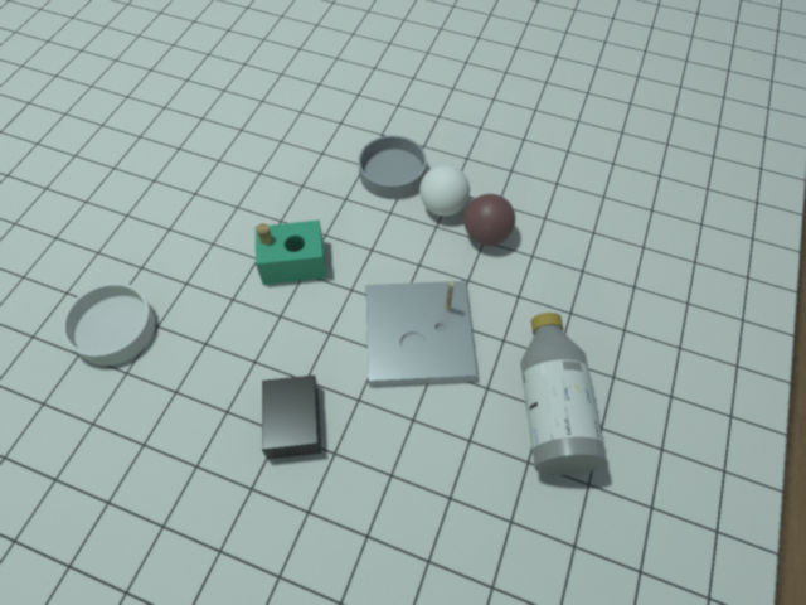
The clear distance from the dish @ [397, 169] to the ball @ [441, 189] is 1.0 cm.
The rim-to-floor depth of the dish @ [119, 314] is 1.9 cm.
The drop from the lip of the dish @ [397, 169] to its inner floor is 2.0 cm.
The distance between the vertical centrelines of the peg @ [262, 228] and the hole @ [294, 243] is 3.1 cm.
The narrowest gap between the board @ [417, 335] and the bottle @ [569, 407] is 4.3 cm.
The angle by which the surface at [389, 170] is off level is 0°.
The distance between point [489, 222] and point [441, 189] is 6.6 cm.
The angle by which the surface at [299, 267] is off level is 90°.
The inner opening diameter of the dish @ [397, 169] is 7.6 cm.
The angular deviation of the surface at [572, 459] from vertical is 2°.
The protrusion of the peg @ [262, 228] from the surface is 1.9 cm.
